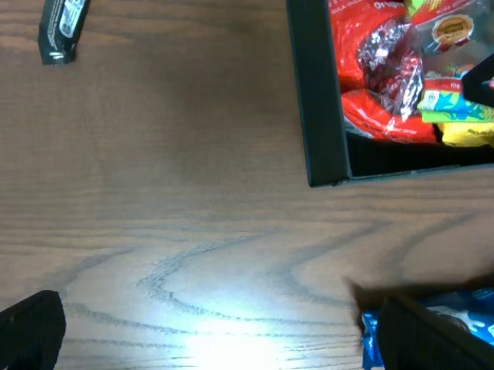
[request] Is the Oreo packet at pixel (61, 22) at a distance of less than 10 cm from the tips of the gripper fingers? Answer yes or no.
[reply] No
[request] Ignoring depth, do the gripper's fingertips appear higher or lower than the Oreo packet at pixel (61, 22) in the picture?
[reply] Lower
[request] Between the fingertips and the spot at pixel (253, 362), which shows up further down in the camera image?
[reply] The spot at pixel (253, 362)
